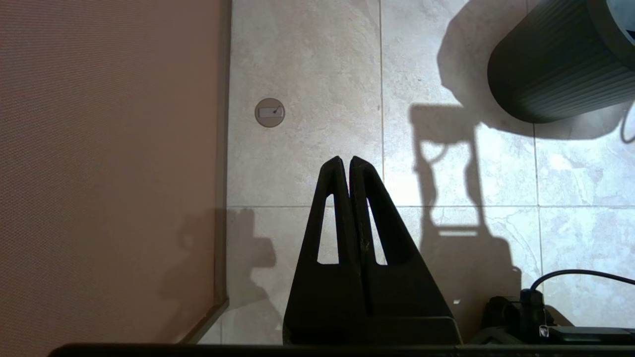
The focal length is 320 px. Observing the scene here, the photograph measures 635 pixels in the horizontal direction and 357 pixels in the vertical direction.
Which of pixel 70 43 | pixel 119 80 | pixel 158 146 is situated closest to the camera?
pixel 70 43

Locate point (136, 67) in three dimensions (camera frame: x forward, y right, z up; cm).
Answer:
(33.4, -18.4, 11.9)

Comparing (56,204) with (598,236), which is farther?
(598,236)

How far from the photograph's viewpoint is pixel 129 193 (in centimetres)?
33.0

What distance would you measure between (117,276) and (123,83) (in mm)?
188

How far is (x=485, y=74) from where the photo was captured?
2.156 feet

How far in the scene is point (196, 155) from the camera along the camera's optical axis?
19.14 inches

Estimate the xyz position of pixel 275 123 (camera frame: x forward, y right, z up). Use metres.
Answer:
(0.635, -0.078, 0.114)

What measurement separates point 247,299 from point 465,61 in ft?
2.101

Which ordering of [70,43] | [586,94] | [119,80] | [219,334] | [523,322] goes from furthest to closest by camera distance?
[219,334] > [586,94] > [523,322] > [119,80] > [70,43]

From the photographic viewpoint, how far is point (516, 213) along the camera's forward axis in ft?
2.061

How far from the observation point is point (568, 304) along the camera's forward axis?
2.015ft

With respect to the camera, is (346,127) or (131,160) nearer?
(131,160)

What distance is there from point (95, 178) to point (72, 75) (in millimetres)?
85

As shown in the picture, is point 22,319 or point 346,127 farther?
point 346,127

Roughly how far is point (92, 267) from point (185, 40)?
0.317 metres

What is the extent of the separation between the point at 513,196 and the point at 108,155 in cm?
67.2

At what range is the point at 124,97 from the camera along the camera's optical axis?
0.317 metres

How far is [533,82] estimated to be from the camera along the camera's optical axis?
53.1 cm

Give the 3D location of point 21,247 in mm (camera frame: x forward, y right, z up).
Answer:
(214, -194, -43)

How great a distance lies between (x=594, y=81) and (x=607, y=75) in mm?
24

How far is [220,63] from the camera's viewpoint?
0.577 metres

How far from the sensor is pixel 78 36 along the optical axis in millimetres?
259
